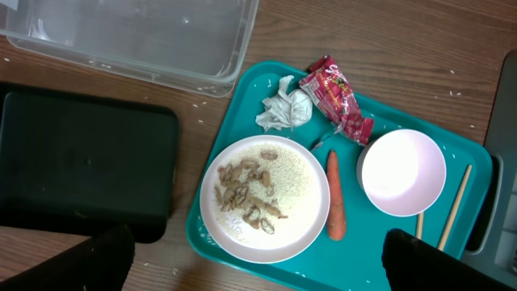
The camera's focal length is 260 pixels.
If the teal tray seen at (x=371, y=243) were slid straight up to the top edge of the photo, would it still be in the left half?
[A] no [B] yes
[A] no
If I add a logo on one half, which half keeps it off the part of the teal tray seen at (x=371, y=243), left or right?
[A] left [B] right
[A] left
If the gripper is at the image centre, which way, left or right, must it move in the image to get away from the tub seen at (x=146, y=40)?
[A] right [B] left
[A] right
